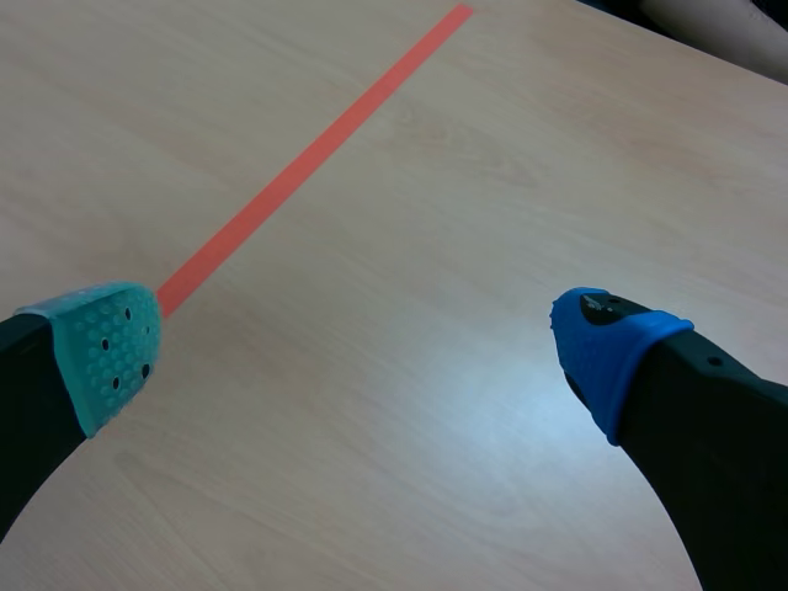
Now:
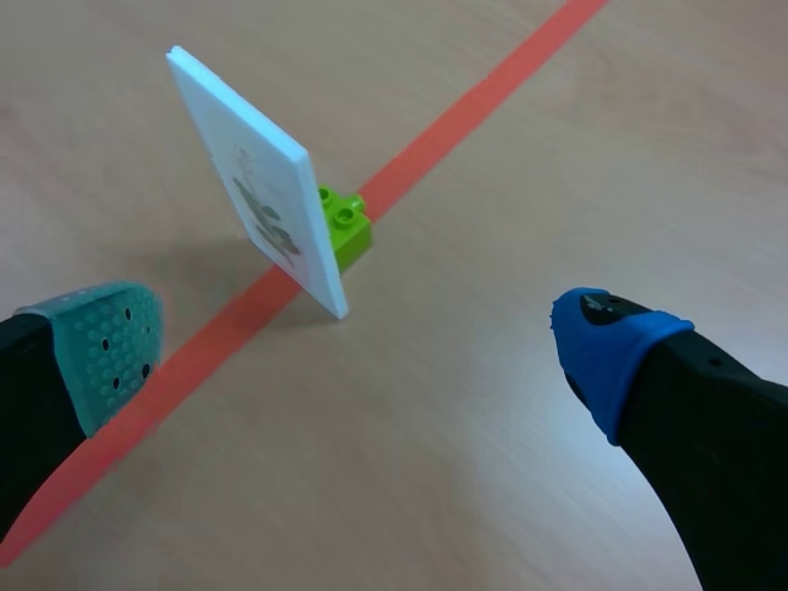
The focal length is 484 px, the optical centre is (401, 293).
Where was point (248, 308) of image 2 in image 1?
[179, 285]
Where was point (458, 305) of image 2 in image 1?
[321, 272]
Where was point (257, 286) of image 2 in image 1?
[184, 270]
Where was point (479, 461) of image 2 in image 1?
[338, 359]
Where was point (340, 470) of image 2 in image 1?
[252, 375]
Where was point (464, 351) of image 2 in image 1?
[326, 298]
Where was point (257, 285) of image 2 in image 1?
[184, 270]
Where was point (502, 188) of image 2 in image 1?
[346, 198]
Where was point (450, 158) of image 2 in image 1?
[310, 180]
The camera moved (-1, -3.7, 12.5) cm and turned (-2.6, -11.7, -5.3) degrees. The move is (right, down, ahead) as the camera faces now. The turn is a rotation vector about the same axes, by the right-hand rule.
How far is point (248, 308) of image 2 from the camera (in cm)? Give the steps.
In image 1: (179, 285)
Lens distortion: small
Without the rotation = (179, 285) rotated by (2.6, 11.7, 5.3) degrees = (292, 249)
Disparity in y = 249 - 308 = -59 px
Pixels from centre = 249 - 293 = -44 px
Depth = (focal length * move down - pixels from centre * move ahead) / disparity = (484 * (-3.7) - (-44) * 12.5) / (-59) = (-1790.8 - (-550)) / (-59) = -1240.8 / (-59) = 21.0 cm
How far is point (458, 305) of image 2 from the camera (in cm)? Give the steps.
In image 1: (321, 272)
Lens distortion: small
Without the rotation = (321, 272) rotated by (2.6, 11.7, 5.3) degrees = (424, 248)
Disparity in y = 248 - 305 = -57 px
Pixels from centre = 248 - 293 = -45 px
Depth = (focal length * move down - pixels from centre * move ahead) / disparity = (484 * (-3.7) - (-45) * 12.5) / (-57) = (-1790.8 - (-562.5)) / (-57) = -1228.3 / (-57) = 21.5 cm
